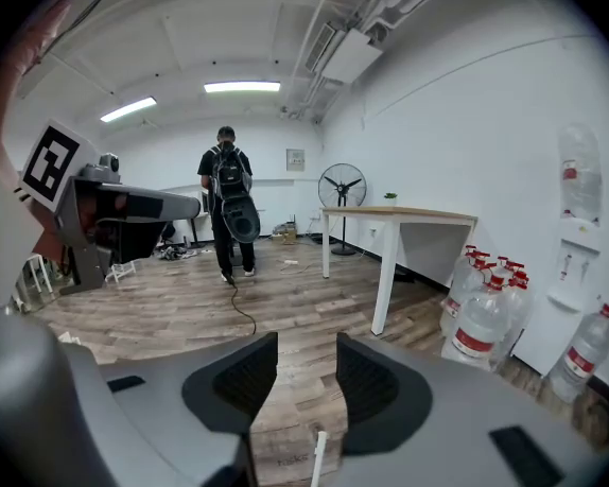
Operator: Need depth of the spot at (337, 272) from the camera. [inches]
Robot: The spot at (337, 272) sits about 71.1 in away.
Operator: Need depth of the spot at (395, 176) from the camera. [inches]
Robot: The spot at (395, 176) sits about 66.1 in away.
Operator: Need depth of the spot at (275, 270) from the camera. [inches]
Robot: The spot at (275, 270) sits about 75.2 in away.
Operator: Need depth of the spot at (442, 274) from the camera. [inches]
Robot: The spot at (442, 274) sits about 46.4 in away.
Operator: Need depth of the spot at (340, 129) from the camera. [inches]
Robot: The spot at (340, 129) sits about 108.1 in away.
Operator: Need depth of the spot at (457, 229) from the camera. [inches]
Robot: The spot at (457, 229) sits about 40.3 in away.
